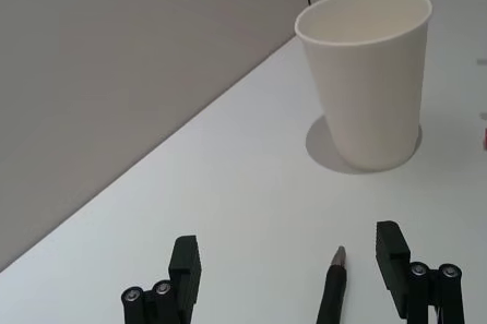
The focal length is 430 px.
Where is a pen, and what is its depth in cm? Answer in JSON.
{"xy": [335, 282], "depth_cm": 24.0}
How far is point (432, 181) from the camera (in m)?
0.30
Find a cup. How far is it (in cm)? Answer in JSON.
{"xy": [383, 85], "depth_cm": 27.1}
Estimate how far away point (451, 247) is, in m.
0.26
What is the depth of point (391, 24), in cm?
31.6
